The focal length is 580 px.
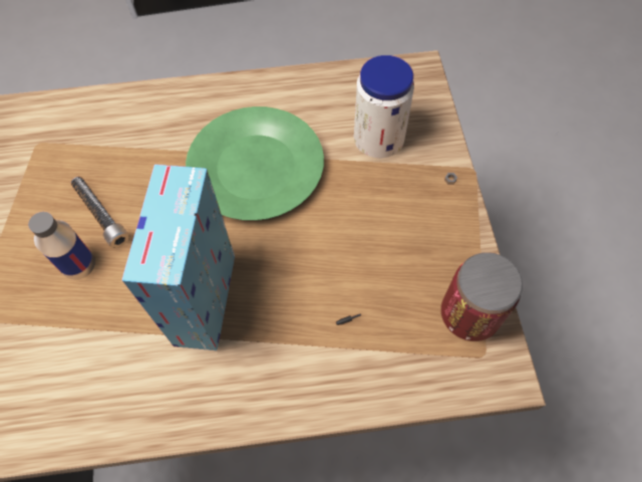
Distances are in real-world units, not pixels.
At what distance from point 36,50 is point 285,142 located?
169.5 cm

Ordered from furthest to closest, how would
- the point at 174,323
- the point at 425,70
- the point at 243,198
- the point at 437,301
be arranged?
the point at 425,70 > the point at 243,198 > the point at 437,301 > the point at 174,323

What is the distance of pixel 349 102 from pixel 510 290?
43.3cm

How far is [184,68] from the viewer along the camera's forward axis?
6.899 ft

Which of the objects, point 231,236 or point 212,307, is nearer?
point 212,307

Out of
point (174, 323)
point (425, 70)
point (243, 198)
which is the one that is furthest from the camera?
point (425, 70)

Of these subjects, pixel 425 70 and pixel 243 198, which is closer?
pixel 243 198

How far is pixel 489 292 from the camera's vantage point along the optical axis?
0.668 m

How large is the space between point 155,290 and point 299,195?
317mm

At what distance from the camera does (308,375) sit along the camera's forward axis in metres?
0.739

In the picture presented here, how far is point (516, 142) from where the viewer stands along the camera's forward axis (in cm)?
193.4

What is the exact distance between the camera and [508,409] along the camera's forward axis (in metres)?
0.717

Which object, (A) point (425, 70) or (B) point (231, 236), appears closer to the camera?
(B) point (231, 236)

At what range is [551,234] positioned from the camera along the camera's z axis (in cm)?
177.0

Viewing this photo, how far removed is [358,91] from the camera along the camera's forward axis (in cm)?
79.8

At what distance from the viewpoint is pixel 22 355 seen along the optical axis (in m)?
0.754

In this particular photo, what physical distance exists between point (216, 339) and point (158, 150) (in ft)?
1.104

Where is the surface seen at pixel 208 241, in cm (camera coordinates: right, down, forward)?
(-12.9, 0.1, 65.9)

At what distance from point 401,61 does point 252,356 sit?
0.446 meters

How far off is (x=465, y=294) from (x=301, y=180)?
317 mm

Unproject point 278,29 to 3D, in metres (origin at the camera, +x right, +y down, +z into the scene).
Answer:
(-0.162, -0.801, 2.191)

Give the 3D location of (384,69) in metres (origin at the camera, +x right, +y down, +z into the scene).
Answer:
(0.087, -0.233, 0.787)

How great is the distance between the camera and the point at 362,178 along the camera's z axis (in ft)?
2.878
